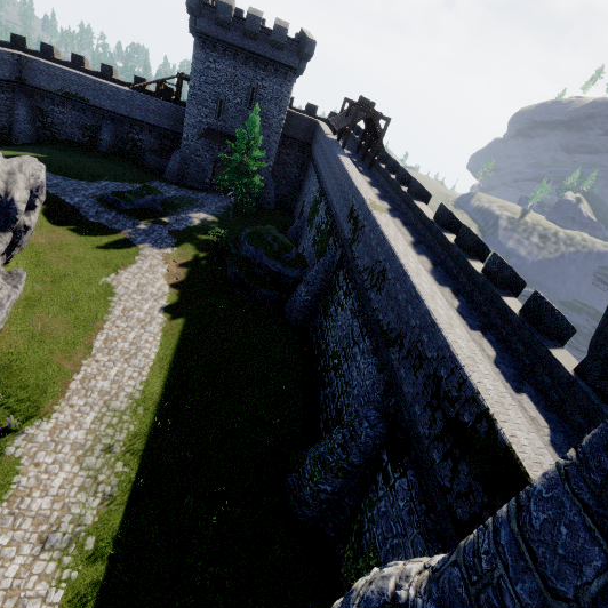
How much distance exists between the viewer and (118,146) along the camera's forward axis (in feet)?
140

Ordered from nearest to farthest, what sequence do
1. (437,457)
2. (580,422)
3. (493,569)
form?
(493,569) < (437,457) < (580,422)

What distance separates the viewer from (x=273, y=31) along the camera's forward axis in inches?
1332

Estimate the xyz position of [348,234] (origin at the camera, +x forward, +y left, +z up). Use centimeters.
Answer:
(2074, -251, 392)

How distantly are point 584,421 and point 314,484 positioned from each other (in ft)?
30.6

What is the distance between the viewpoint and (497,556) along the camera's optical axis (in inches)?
156

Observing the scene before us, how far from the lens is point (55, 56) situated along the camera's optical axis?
40.9 meters

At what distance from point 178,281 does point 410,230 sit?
16003 mm

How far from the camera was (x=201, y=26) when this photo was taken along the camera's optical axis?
3376 centimetres

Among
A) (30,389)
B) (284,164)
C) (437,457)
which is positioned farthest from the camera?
(284,164)

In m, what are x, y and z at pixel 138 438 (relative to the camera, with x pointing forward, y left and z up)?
(15.63, 7.03, -5.73)

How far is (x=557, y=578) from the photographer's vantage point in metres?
3.32

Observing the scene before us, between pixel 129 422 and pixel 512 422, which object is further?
pixel 129 422

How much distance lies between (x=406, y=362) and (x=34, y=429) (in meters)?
14.5

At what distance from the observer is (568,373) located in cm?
1055

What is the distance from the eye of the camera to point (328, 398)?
1928 centimetres

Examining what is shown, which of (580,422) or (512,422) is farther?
(580,422)

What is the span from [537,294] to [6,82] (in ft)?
166

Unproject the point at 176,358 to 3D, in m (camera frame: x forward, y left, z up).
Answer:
(20.06, 6.95, -2.97)

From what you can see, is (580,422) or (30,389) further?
(30,389)

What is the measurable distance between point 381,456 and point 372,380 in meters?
3.06

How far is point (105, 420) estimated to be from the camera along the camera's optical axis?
15.8 metres

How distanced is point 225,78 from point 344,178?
21.4 meters
